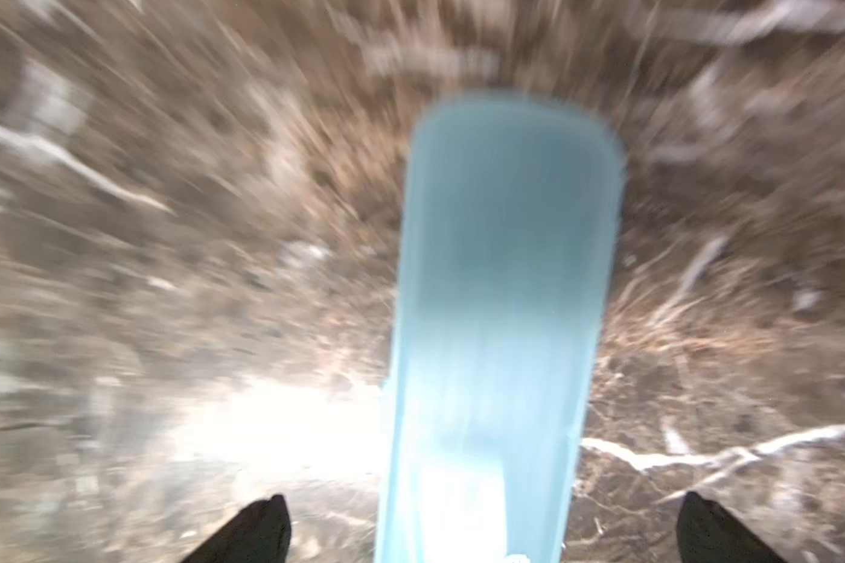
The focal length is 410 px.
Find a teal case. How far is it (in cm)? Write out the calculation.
Pixel: (513, 170)
Edges: (392, 360), (590, 380)
Apparent size = √((590 − 392)² + (380 − 360)²) = 199 px
Real size ≈ 7.8 cm
Distance from the camera = focal length × real size ÷ apparent size = 410 × 7.8 ÷ 199 = 16.1 cm
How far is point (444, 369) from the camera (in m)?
0.15
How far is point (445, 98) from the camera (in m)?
0.15
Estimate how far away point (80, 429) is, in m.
0.16
